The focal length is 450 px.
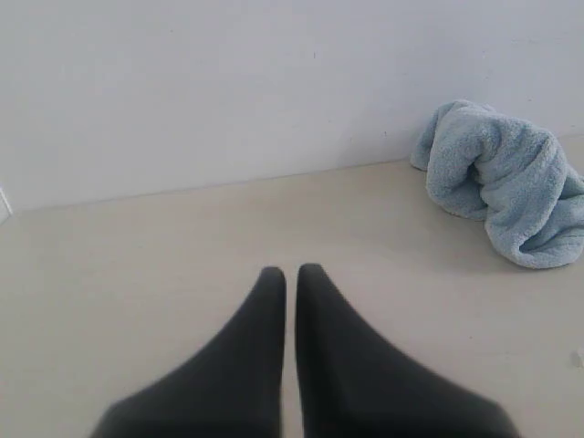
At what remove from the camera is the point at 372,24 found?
1.904 ft

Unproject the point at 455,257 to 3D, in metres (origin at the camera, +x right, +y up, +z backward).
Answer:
(0.167, -0.060, -0.456)

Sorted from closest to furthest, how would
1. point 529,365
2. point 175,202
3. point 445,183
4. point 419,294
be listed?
point 529,365
point 419,294
point 445,183
point 175,202

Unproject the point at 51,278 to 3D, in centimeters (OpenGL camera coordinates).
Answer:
(-27.7, -9.3, -52.7)

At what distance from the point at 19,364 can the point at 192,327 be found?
155mm

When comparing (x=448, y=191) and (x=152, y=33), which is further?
(x=152, y=33)

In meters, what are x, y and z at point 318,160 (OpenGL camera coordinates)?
(0.043, 0.059, -0.678)

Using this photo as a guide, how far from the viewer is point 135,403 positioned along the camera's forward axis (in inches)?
2.29

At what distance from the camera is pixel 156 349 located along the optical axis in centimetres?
40.1

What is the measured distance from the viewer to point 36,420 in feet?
1.152

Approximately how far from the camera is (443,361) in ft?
1.134

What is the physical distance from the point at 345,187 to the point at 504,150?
23.6 cm

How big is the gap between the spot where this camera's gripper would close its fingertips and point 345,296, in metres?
0.317

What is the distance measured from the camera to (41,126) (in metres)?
0.630

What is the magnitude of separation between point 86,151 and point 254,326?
644mm

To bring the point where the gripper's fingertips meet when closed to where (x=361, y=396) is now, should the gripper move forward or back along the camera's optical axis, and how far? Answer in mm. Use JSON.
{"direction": "back", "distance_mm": 61}

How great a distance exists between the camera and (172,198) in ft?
2.220

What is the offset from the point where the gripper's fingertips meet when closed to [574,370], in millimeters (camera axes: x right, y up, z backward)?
(202, -91, -205)

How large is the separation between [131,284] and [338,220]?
249 millimetres

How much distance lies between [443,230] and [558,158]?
0.451 ft

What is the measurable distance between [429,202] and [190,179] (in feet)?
1.148

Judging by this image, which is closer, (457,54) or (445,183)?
(445,183)

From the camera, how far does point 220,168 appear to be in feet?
2.220

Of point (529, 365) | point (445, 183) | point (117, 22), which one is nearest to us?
point (529, 365)

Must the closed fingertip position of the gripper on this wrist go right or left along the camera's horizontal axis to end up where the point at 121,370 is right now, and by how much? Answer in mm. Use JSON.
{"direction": "left", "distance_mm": 145}

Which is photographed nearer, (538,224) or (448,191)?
(538,224)

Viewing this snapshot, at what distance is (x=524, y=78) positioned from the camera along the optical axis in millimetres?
626
